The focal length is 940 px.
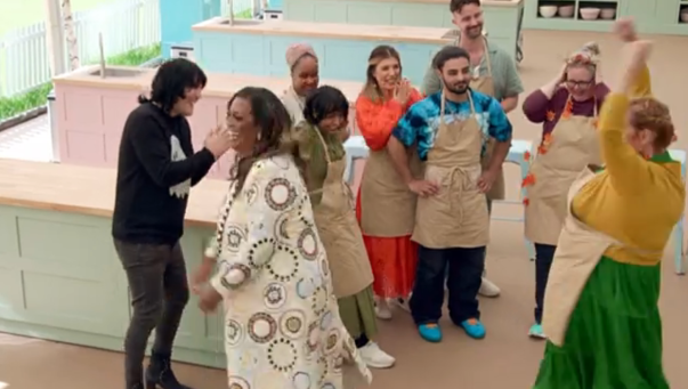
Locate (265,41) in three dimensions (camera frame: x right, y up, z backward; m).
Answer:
(-0.73, 1.41, -8.68)

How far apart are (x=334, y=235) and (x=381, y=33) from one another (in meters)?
4.75

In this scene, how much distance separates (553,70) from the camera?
37.7ft

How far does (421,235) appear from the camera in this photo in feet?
14.9

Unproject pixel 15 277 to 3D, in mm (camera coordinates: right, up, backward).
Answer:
(-1600, -405, -4513)

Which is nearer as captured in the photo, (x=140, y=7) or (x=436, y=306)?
(x=436, y=306)

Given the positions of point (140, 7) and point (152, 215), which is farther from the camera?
point (140, 7)

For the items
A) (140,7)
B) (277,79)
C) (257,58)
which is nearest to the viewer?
(277,79)

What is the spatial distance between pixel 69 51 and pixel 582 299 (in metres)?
7.49

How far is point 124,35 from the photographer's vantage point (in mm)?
11564

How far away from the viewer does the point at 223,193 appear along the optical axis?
4495 millimetres

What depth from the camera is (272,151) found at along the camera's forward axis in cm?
314

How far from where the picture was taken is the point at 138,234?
11.7ft

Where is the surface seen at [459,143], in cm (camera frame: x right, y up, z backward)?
(53, 24, -440)

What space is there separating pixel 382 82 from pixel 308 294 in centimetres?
146

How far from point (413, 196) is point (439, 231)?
232 mm

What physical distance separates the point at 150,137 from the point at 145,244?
42 cm

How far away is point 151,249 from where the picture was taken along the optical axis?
3.59 meters

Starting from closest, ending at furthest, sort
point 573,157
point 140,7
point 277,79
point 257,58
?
point 573,157 < point 277,79 < point 257,58 < point 140,7

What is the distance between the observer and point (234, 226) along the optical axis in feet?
10.3

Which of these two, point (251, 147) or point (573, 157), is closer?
point (251, 147)

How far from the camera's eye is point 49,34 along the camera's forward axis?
9310 millimetres

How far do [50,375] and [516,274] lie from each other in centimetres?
273
